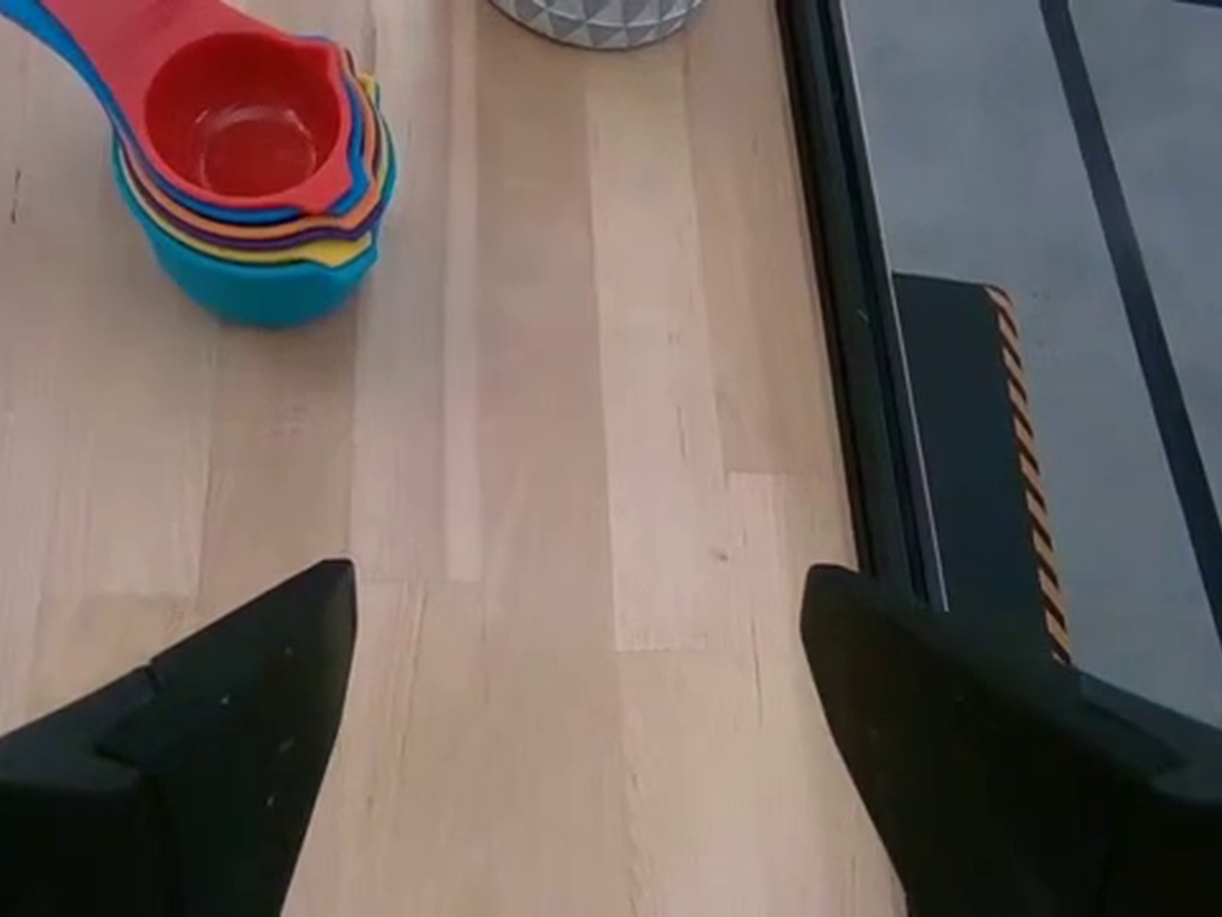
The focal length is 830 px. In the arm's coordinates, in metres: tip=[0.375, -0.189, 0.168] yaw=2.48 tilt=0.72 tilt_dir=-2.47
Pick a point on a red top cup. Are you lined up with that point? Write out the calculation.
Red top cup: pixel (230, 92)
Spot straight below the gripper: (425, 680)
Gap right in the picture ≈ -0.074 m
Gap up in the picture ≈ 0.170 m
Picture right, in the arm's axes = (cos(yaw), sin(yaw)) = (cos(2.48), sin(2.48)) = (-0.789, 0.614)
Picture up, in the arm's axes = (-sin(yaw), cos(yaw)) = (-0.614, -0.789)
Move = gap right * picture right + gap up * picture up = -0.074 * (-0.789, 0.614) + 0.170 * (-0.614, -0.789) = (-0.046, -0.180) m
Target = tip + move = (0.375, -0.189) + (-0.046, -0.180) = (0.329, -0.369) m
Distance to move = sqrt((-0.046)^2 + (-0.180)^2) = 0.186 m
Lined up (within 0.02 m)? 0.186 >= 0.02, so no
